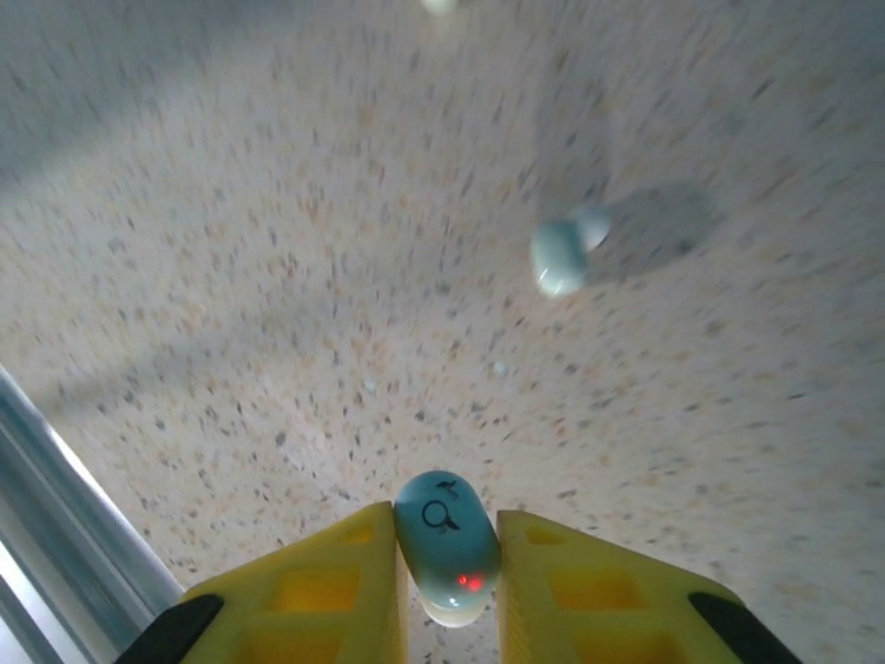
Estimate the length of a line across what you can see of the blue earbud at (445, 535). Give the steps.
Real span ≈ 2.3 cm
Endpoints: (422, 473), (477, 618)
Span in the image = sqrt((477 - 422)^2 + (618 - 473)^2) = 155 px
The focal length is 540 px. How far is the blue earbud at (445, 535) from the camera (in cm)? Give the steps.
Distance = focal length * real span / span in the image = 540 * 2.3 / 155 = 8.0 cm
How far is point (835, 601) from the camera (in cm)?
13.6
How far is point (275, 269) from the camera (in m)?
0.18
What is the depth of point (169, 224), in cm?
19.6
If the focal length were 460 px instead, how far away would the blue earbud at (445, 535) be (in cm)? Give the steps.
Distance = focal length * real span / span in the image = 460 * 2.3 / 155 = 6.8 cm
